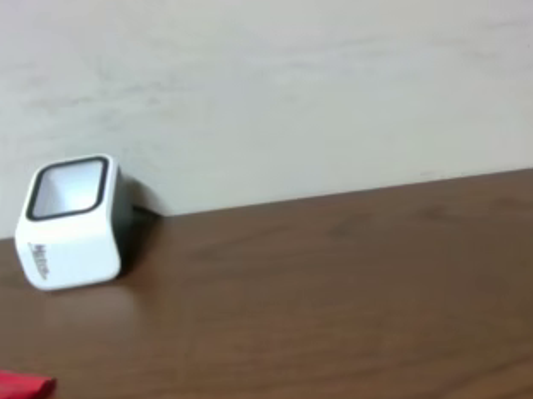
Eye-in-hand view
The physical width of the white cube scanner comes out to 10.2 centimeters.
As far as I can tell, the white cube scanner is 49.3 centimeters from the camera.
